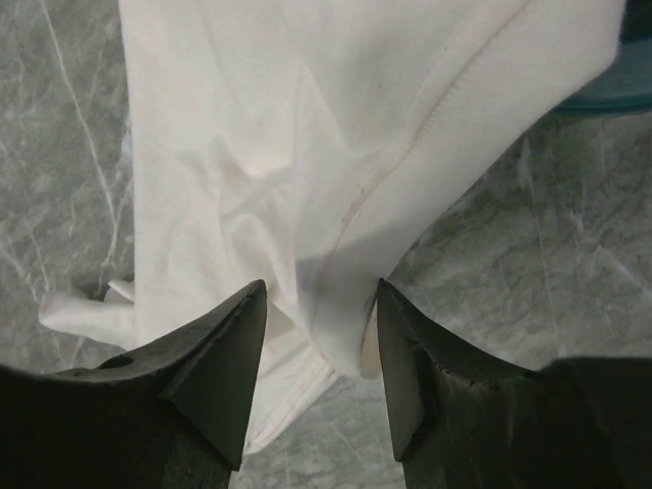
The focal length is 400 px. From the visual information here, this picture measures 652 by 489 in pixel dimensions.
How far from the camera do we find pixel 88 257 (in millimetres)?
266

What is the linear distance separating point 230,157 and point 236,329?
11.7 cm

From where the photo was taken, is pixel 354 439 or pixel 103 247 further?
pixel 103 247

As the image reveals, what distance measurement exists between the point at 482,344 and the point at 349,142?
124 mm

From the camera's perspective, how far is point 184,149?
8.36 inches

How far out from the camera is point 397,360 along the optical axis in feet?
0.335

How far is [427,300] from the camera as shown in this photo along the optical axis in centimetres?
20.3

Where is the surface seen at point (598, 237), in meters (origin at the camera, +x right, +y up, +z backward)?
(0.116, 0.002, -0.174)

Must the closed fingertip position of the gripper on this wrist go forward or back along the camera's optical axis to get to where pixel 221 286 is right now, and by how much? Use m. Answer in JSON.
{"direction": "forward", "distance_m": 0.060}

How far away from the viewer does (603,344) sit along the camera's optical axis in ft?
0.599

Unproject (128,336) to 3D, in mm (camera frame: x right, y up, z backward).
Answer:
(-125, -58, -243)

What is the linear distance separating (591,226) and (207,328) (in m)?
0.164

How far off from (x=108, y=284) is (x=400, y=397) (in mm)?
238

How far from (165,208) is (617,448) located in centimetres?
22.4

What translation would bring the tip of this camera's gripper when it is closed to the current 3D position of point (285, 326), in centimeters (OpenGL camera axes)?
(-2.1, -2.7, -6.7)

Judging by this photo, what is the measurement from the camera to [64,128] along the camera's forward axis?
0.248 m

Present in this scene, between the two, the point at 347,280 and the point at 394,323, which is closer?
the point at 394,323

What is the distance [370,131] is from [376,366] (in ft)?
0.337

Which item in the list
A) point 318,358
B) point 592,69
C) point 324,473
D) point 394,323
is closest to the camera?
point 592,69

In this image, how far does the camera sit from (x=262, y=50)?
0.170 metres

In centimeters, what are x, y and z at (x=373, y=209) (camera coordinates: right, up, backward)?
(1.3, 1.1, -13.1)

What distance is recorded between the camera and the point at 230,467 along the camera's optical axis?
102mm

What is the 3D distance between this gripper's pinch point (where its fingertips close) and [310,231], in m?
0.023

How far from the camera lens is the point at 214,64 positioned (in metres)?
0.191

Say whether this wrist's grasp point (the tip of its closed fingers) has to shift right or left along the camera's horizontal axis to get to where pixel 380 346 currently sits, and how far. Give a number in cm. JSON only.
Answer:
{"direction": "right", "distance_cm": 2.2}

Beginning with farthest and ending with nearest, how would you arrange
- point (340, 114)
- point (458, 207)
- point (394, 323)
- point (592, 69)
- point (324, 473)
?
1. point (324, 473)
2. point (458, 207)
3. point (340, 114)
4. point (394, 323)
5. point (592, 69)

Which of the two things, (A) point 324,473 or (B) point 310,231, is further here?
(A) point 324,473
